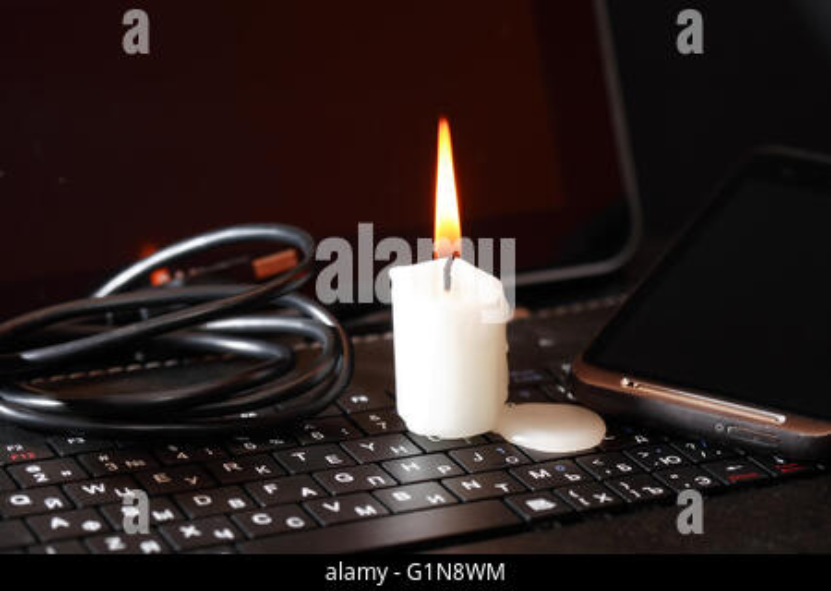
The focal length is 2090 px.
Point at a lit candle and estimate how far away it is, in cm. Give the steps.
Pixel: (468, 346)
Edge pixels: (442, 120), (516, 442)
Apparent size = √((516 - 442)² + (442 - 120)²) = 330 px
Physical size ≈ 7.8 cm
Distance from the camera = focal length × physical size / apparent size = 2090 × 7.8 / 330 = 49.4 cm
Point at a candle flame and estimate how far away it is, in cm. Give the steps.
Pixel: (445, 198)
Edge pixels: (442, 117), (447, 255)
Apparent size = √((447 - 442)² + (255 - 117)²) = 138 px
Physical size ≈ 3.3 cm
Distance from the camera = focal length × physical size / apparent size = 2090 × 3.3 / 138 = 50.0 cm
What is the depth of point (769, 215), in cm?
56.3
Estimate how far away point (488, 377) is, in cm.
49.7
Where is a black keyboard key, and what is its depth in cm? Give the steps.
Pixel: (396, 530)
Edge pixels: (240, 549), (514, 516)
Apparent size = √((514 - 240)² + (549 - 516)²) = 276 px
Physical size ≈ 6.0 cm
Distance from the camera = focal length × physical size / apparent size = 2090 × 6.0 / 276 = 45.4 cm
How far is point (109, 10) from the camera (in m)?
0.563
